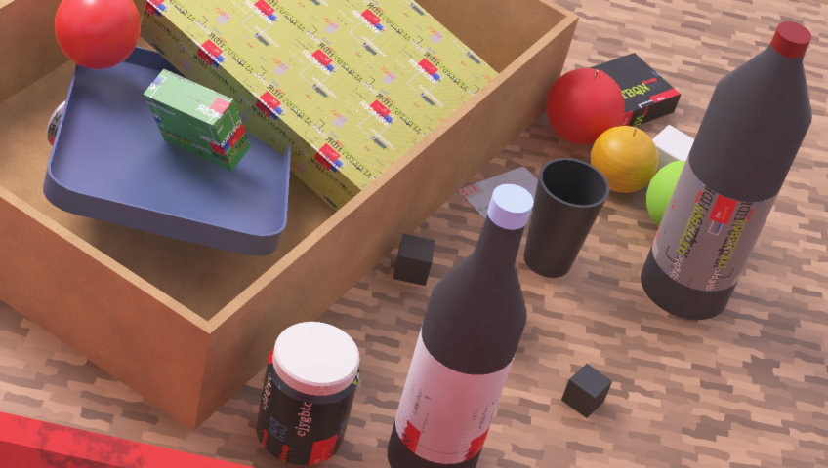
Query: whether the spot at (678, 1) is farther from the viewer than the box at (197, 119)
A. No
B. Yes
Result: B.
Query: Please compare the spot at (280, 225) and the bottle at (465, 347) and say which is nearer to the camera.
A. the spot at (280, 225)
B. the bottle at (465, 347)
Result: B.
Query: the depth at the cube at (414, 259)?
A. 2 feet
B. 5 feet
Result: B.
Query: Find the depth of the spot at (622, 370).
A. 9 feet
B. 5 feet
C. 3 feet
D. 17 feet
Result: B.
